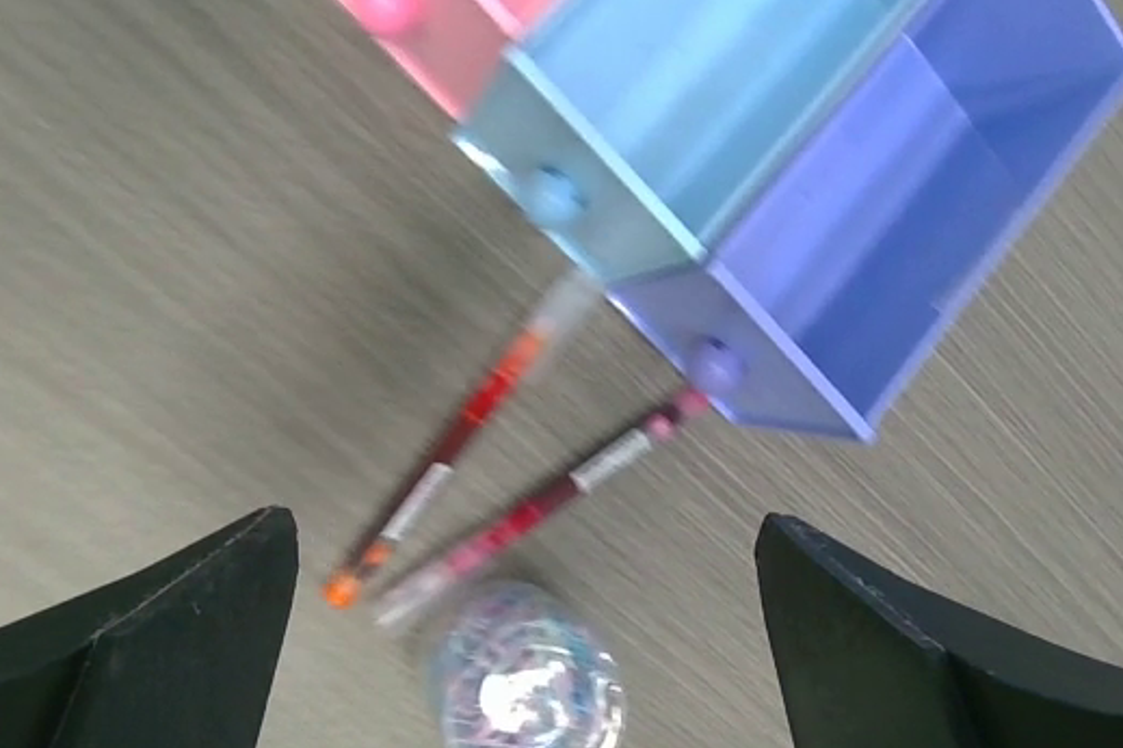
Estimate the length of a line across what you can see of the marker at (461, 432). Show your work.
Real span: about 14.0 cm
Opposite edges: (327, 599), (587, 278)
Apparent span = sqrt((587 - 327)^2 + (599 - 278)^2) = 413 px
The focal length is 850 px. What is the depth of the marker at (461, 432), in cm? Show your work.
Distance from the camera = focal length * real span / apparent span = 850 * 14.0 / 413 = 28.8 cm
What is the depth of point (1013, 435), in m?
0.359
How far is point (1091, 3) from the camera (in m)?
0.271
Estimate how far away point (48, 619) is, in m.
0.093
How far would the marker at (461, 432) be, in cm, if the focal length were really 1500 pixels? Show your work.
Distance from the camera = focal length * real span / apparent span = 1500 * 14.0 / 413 = 50.8 cm
